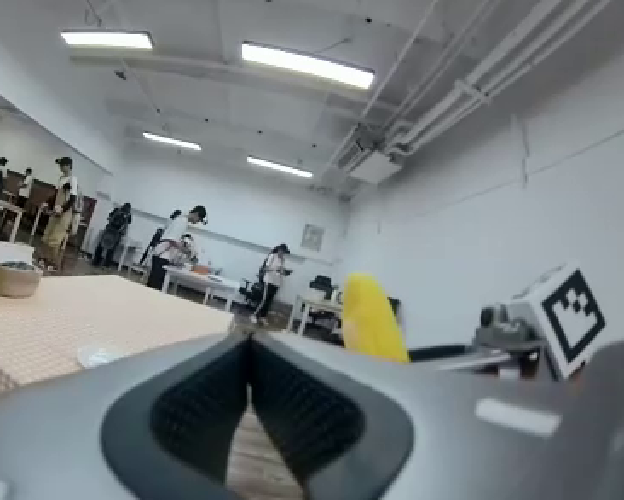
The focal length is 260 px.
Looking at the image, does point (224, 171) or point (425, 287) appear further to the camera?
point (224, 171)

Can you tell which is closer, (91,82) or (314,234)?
(91,82)

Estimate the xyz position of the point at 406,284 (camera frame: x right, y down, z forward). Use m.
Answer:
(1.179, 0.436, 3.304)

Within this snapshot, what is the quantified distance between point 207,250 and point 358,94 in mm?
4229

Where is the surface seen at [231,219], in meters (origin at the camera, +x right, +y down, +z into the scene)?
(-1.752, -0.650, 5.399)

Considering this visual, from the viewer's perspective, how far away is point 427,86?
92.08 inches

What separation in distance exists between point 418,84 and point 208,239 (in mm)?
4744

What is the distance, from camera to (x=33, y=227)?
376.8 cm

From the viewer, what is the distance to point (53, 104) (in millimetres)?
2325

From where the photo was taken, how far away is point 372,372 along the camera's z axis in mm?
83

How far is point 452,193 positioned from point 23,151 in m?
8.434

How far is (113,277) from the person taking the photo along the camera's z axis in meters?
1.257

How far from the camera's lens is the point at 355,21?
207.7cm

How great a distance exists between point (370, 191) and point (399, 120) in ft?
7.029

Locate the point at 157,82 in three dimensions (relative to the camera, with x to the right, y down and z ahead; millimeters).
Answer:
(-2425, -2731, 3102)

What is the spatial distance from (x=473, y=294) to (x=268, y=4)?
11.233 feet

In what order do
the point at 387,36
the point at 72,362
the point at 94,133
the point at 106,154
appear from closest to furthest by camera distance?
the point at 72,362
the point at 387,36
the point at 94,133
the point at 106,154

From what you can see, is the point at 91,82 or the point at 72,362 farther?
the point at 91,82

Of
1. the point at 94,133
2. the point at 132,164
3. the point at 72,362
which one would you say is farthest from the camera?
the point at 132,164

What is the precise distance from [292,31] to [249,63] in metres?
0.790

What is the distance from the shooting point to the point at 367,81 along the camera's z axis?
6.551ft

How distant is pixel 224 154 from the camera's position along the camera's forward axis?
16.535 ft

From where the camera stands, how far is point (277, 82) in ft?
9.869
